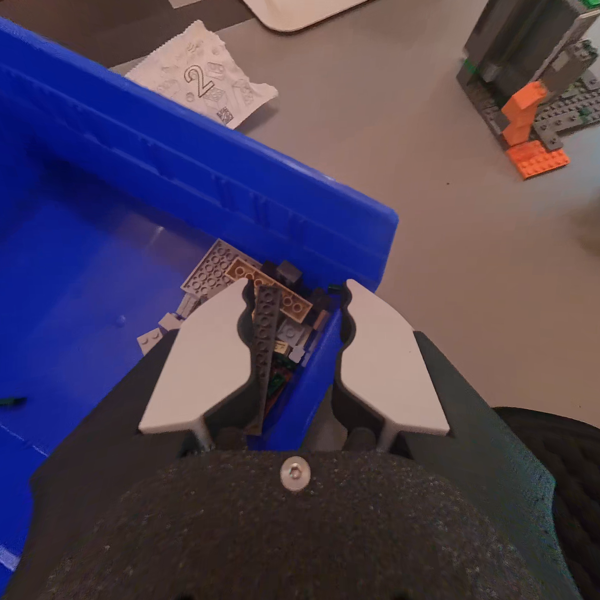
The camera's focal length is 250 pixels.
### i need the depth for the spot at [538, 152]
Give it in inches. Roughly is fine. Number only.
9

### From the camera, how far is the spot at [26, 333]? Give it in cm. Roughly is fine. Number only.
18

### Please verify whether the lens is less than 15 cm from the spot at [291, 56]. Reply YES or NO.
NO

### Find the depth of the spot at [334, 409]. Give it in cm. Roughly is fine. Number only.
8

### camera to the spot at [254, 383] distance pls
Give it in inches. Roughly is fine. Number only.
3

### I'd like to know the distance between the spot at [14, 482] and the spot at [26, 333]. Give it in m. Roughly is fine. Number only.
0.10

